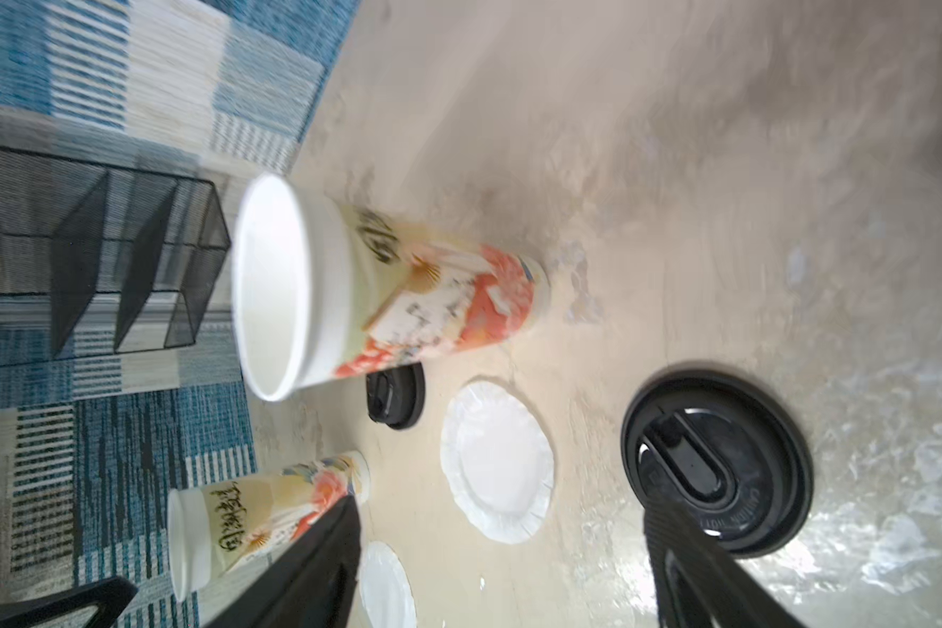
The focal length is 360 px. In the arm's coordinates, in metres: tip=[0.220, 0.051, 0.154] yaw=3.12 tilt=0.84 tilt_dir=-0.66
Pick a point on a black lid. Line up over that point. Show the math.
Black lid: pixel (717, 461)
Spot straight below the gripper: (669, 419)
Gap right in the picture ≈ 0.022 m
Gap up in the picture ≈ -0.016 m
Picture right, in the arm's axes = (cos(yaw), sin(yaw)) = (cos(3.12), sin(3.12)) = (-1.000, 0.022)
Picture up, in the arm's axes = (-sin(yaw), cos(yaw)) = (-0.022, -1.000)
Move = gap right × picture right + gap up × picture up = 0.022 × (-1.000, 0.022) + (-0.016) × (-0.022, -1.000) = (-0.022, 0.016) m
Target = tip + move = (0.220, 0.051) + (-0.022, 0.016) = (0.198, 0.067) m
Length of the move = √((-0.022)² + 0.016²) = 0.027 m
Lined up to begin with (within 0.02 m)? 0.027 ≥ 0.02, so no
